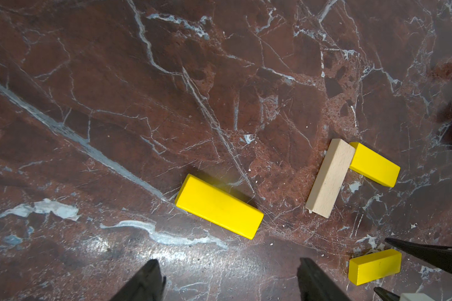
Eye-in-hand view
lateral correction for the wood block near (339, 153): Right: 5.3 inches.
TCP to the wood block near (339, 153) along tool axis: 5.8 inches.
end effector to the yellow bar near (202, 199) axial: 3.3 inches.
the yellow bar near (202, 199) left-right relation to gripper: Left.
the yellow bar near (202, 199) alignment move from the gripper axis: Left: 1.1 inches, down: 0.9 inches.
